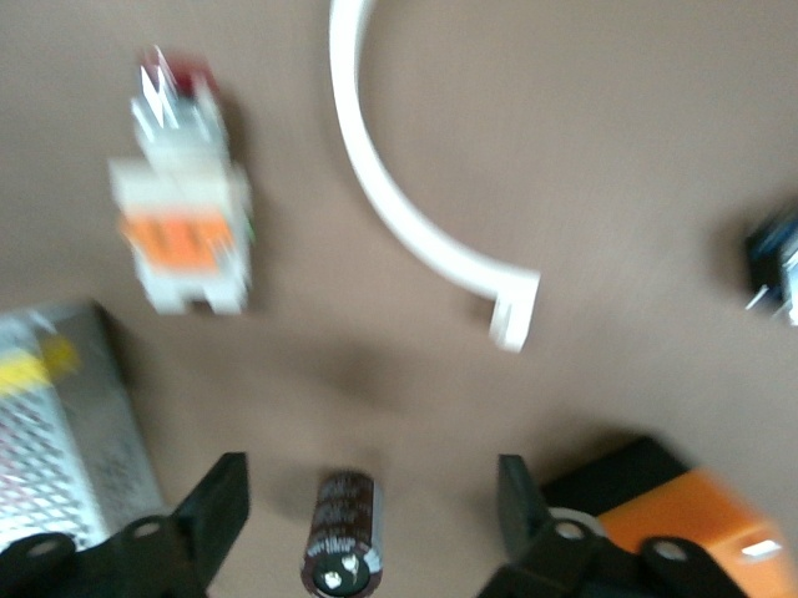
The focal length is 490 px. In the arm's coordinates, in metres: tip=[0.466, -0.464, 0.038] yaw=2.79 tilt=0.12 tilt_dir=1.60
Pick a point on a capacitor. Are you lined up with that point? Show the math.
Capacitor: at (343, 537)
Going straight down, the gripper lands at: (374, 427)
Gap right in the image: about -0.011 m
Gap up in the image: about -0.022 m
Image right, in the arm's axes = (cos(yaw), sin(yaw)) = (cos(2.79), sin(2.79)) = (-0.939, 0.344)
Image up, in the arm's axes = (-sin(yaw), cos(yaw)) = (-0.344, -0.939)
Move = gap right * image right + gap up * image up = -0.011 * (-0.939, 0.344) + (-0.022) * (-0.344, -0.939) = (0.018, 0.017) m
Target = tip + move = (0.466, -0.464) + (0.018, 0.017) = (0.484, -0.447) m
Length of the move = sqrt(0.018^2 + 0.017^2) = 0.025 m
Lined up (within 0.02 m)? 0.025 >= 0.02, so no
